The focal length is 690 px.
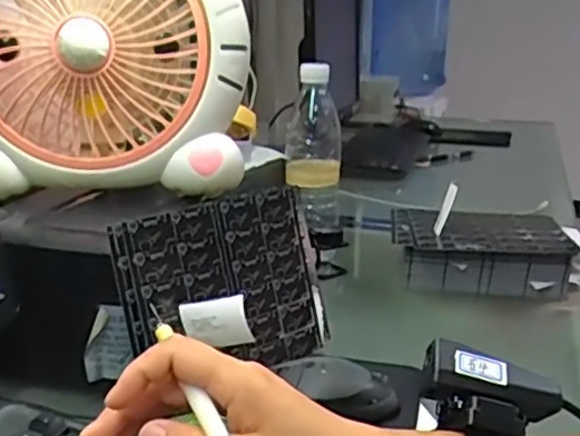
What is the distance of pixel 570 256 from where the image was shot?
71.9 centimetres

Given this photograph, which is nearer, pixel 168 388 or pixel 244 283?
pixel 168 388

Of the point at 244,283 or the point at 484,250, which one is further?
the point at 484,250

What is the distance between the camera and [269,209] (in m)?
0.58

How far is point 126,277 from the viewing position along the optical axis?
48.5cm

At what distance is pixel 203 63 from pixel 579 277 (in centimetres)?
47.9

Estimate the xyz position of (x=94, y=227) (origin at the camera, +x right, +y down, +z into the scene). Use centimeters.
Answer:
(-14.5, 0.7, 51.1)

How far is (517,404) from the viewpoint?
0.36 meters

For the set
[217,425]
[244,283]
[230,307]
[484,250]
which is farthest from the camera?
[484,250]

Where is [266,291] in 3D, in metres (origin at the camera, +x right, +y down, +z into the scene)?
(-0.019, 0.061, 0.569)

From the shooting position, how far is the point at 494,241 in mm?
744

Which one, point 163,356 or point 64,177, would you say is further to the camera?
point 64,177

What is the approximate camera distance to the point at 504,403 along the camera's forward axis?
36.2 centimetres

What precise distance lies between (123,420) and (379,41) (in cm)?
200.7

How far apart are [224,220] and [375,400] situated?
180 millimetres

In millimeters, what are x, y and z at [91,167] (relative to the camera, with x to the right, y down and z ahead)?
(-166, -42, 581)

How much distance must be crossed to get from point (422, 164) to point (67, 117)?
106.7 centimetres

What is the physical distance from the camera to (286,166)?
0.82m

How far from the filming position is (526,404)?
36.6cm

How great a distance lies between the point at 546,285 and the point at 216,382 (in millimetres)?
506

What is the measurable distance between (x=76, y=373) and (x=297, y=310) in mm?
186

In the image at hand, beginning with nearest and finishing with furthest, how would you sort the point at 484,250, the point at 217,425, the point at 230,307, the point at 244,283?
the point at 217,425 → the point at 230,307 → the point at 244,283 → the point at 484,250

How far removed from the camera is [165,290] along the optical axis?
505 millimetres
